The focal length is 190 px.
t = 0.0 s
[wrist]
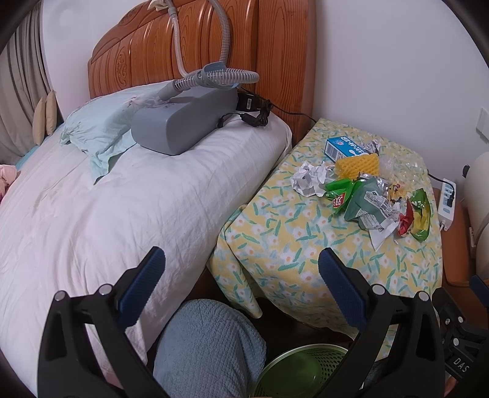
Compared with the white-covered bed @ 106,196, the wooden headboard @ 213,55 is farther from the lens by 6.2 in.
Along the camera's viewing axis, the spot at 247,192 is 13.0 in out.
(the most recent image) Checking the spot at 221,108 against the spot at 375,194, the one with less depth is the spot at 375,194.
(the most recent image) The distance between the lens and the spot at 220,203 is 11.3 in.
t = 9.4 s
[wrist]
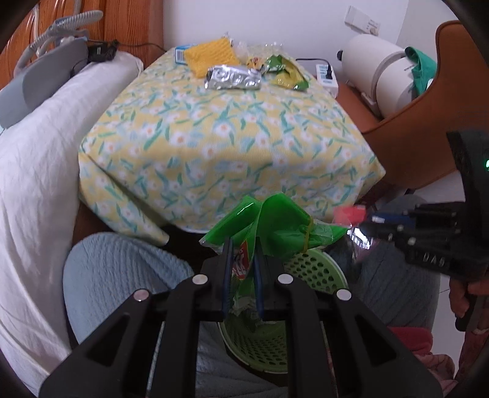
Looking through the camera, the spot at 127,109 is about 8.0 in away.
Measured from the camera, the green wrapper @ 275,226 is 5.0 in away.
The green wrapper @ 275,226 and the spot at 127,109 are 9.6 in apart.
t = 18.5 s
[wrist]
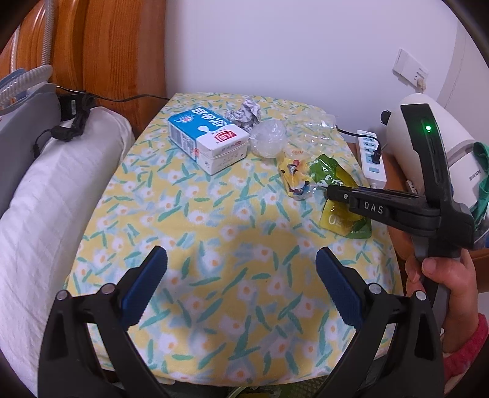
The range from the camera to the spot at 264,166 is 10.1 in.
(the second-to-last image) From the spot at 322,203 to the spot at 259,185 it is 4.6 in.
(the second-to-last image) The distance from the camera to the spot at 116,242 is 6.4 in.
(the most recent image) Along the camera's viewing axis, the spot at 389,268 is 6.8 in out.
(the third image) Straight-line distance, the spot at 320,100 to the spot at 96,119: 21.1 in.
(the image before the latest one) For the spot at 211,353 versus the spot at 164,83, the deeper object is the spot at 164,83.
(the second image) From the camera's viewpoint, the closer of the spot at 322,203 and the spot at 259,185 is the spot at 259,185.
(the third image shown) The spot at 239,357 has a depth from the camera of 4.4 in.
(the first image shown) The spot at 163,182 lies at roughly 10.9 in from the camera.
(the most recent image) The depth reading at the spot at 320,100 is 17.5 in.
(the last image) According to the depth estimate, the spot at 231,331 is 5.0 in from the camera.
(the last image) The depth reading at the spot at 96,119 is 8.7 in.
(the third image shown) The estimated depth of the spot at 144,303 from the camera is 2.8 in.
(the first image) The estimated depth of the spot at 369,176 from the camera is 10.0 in.
